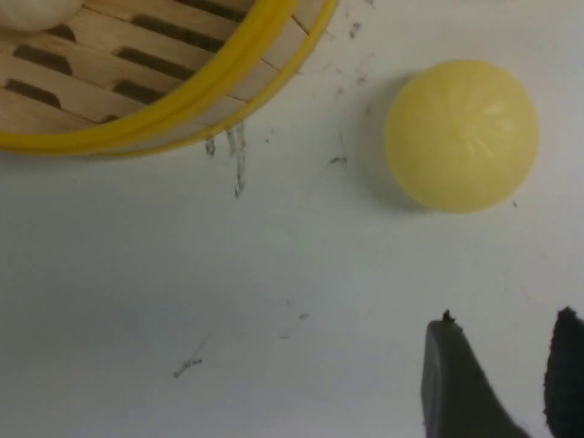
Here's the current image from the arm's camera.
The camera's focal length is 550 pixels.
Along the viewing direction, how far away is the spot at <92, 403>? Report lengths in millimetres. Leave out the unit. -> 275
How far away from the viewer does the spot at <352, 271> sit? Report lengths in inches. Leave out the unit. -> 9.4
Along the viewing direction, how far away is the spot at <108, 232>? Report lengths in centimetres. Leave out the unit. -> 26.5
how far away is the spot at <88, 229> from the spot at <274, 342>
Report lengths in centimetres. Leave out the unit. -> 10.6
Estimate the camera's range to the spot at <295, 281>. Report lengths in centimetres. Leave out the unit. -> 24.4
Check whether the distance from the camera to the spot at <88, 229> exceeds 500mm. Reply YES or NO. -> NO
